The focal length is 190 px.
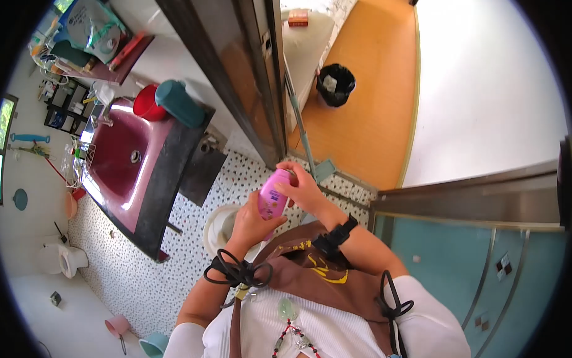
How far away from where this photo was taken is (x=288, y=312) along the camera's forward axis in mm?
199

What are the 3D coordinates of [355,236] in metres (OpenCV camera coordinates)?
(0.139, 0.114, 0.352)

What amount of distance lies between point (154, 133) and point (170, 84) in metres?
0.252

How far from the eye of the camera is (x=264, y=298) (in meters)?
0.224

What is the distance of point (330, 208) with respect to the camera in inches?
14.91

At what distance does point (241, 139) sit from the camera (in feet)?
4.037

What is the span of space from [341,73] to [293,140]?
0.553 m

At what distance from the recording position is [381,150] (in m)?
1.235

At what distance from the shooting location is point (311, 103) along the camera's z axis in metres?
1.305

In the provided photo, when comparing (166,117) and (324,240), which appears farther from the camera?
(166,117)

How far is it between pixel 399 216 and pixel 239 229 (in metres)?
0.803

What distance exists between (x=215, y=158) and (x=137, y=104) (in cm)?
49.0

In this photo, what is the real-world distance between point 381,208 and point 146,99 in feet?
4.002

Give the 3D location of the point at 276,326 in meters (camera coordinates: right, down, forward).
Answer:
(-0.011, 0.178, 0.179)

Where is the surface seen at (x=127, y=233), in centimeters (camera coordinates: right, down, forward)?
(-53.1, 18.0, 45.4)

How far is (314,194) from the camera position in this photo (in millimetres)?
390

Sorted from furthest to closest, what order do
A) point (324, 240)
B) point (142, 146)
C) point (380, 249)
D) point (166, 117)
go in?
1. point (142, 146)
2. point (166, 117)
3. point (324, 240)
4. point (380, 249)

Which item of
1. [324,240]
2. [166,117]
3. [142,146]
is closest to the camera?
[324,240]

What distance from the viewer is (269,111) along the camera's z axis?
0.577m

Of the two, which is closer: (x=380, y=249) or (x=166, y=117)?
(x=380, y=249)

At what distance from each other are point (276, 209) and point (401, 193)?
84.2 centimetres

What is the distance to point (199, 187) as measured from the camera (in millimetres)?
880

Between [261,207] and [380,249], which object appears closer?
[380,249]
